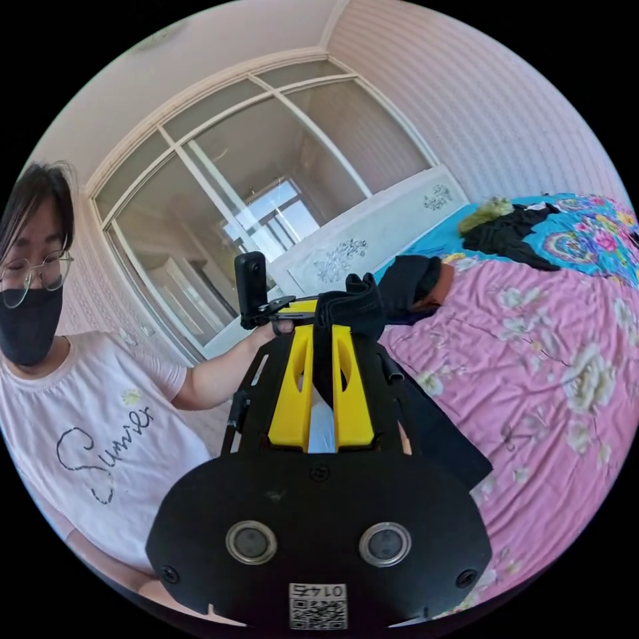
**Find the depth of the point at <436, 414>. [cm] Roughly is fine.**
32 cm.

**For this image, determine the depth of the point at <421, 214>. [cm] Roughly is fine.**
110 cm.

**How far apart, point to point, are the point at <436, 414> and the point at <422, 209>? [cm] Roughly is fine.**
139 cm.

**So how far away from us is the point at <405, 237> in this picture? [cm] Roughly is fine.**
113 cm.

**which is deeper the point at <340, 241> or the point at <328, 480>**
The point at <340, 241>.

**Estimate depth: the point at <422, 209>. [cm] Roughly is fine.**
110 cm.

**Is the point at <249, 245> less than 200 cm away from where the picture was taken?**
Yes.

